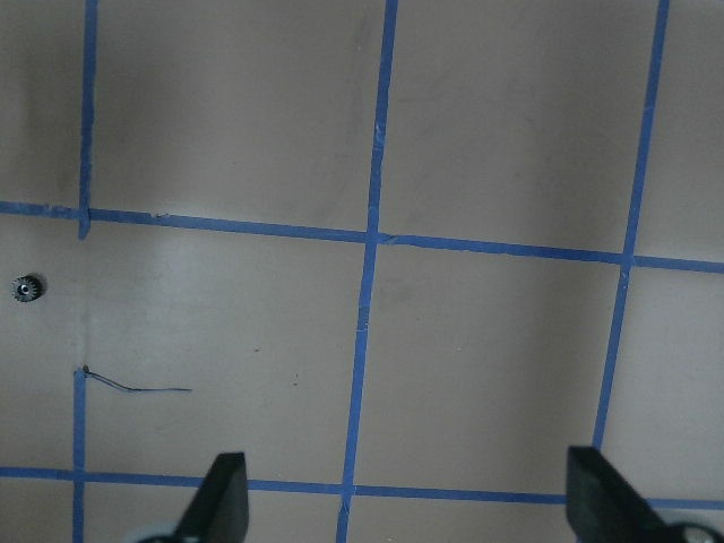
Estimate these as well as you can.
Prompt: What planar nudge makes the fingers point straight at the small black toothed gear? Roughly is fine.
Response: Shift it 299 mm to the left and 11 mm up.

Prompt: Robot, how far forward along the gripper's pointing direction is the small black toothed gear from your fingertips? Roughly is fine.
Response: Roughly 290 mm.

